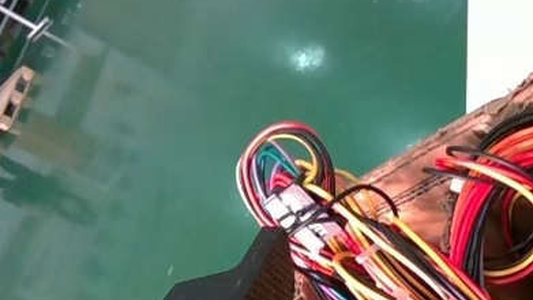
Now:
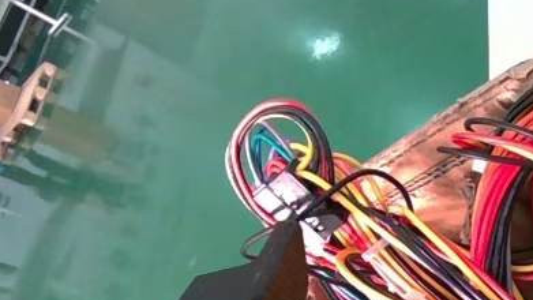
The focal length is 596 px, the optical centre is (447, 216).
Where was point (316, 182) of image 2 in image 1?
[320, 194]
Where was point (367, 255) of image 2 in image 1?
[360, 258]
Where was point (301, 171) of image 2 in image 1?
[308, 184]
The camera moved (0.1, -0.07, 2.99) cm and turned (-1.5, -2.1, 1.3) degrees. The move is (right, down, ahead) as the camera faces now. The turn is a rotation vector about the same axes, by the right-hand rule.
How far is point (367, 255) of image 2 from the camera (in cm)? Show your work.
In image 1: (360, 258)
Lens distortion: small
With the camera's turn undone = (360, 258) rotated by (1.5, 2.1, -1.3) degrees = (383, 244)
Shift in x = 383 - 367 = 16 px
Pixels from centre = 383 - 447 = -64 px
Depth = (focal length * move right - pixels from centre * move ahead) / shift = (596 * 0.1 - (-64) * 2.99) / 16 = (59.6 - (-191.36)) / 16 = 250.96 / 16 = 15.7 cm
